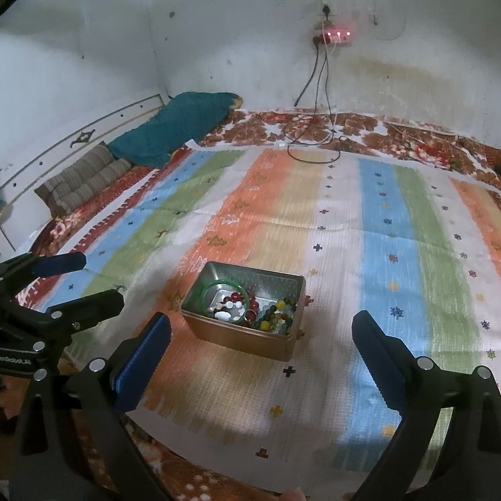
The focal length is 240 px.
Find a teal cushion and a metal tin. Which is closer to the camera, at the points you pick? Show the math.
Teal cushion: at (192, 113), depth ≈ 89.0 cm
Metal tin: at (269, 286), depth ≈ 32.6 cm
Depths: 32.6 < 89.0
Answer: metal tin
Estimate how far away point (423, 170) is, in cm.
62.9
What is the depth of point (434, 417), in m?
0.04
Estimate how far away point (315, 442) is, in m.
0.19
